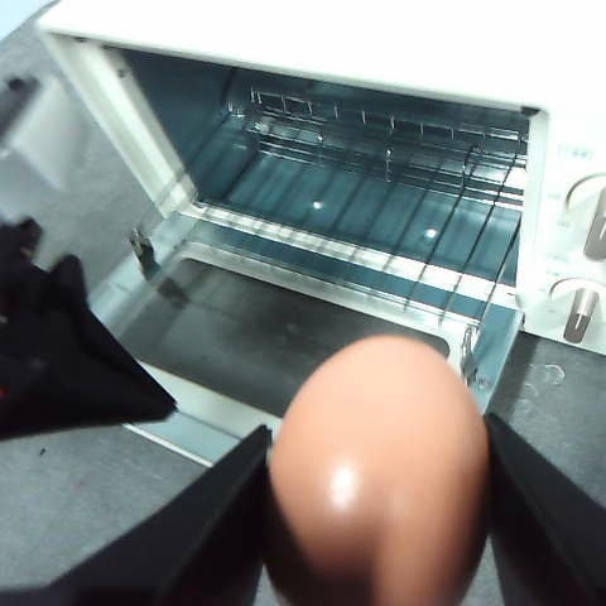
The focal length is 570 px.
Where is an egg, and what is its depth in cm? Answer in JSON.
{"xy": [379, 463], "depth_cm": 8.9}
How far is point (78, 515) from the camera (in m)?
0.365
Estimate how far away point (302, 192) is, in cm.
47.9
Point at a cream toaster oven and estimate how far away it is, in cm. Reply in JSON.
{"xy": [460, 176], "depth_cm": 44.5}
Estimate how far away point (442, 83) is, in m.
0.241
